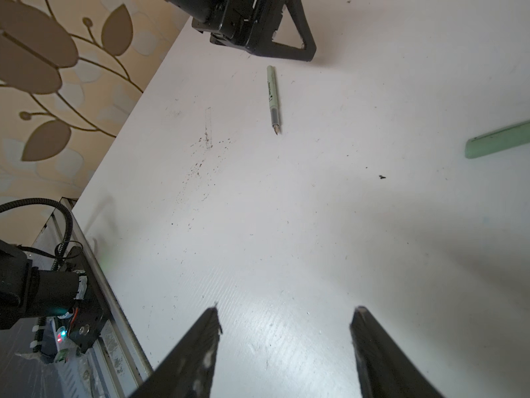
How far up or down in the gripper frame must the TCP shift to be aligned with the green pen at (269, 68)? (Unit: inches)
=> up: 3.8 in
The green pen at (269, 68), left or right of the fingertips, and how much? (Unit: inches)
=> left: 0.9 in
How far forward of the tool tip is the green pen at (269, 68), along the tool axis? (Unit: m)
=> about 0.331 m
